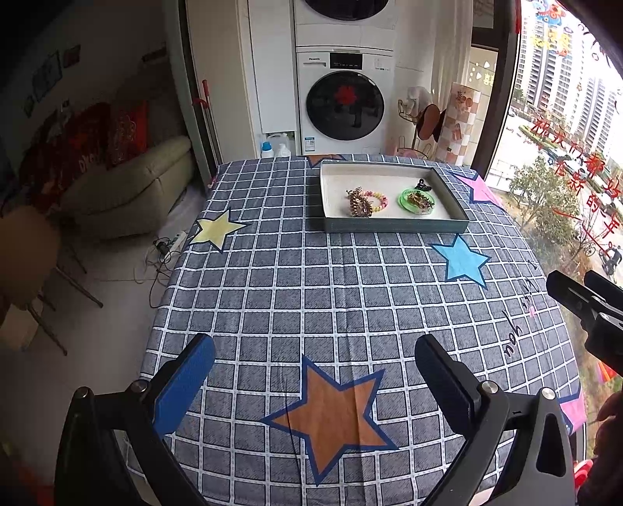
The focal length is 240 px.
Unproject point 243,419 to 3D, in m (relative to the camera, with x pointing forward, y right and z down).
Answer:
(0.238, -0.084, 0.183)

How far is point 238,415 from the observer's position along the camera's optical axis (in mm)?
240

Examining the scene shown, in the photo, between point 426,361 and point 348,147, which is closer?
point 426,361

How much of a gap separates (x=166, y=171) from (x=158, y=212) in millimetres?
216

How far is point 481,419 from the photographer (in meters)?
0.05

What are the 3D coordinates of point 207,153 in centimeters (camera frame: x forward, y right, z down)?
(120.5, -62.8, -66.3)

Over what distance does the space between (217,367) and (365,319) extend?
0.21 meters

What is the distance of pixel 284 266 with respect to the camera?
1.251 feet

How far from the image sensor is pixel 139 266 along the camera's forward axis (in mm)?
1121

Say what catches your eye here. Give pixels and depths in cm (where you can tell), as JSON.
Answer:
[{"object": "orange star", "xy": [331, 412], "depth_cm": 24.4}, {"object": "green bangle", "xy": [416, 201]}, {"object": "checked tablecloth", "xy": [311, 280], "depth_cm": 36.3}, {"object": "beaded bracelet", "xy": [376, 202]}, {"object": "tray", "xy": [393, 225], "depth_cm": 40.8}]

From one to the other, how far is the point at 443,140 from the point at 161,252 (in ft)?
5.41

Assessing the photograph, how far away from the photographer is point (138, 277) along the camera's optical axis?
107.4 centimetres

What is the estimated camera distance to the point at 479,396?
6.0 centimetres

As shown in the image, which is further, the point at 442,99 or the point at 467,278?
the point at 442,99

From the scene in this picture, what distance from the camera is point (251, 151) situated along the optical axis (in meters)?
1.24

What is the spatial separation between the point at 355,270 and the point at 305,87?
1.37 metres

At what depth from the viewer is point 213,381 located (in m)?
0.27

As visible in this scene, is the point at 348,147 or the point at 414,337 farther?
the point at 348,147
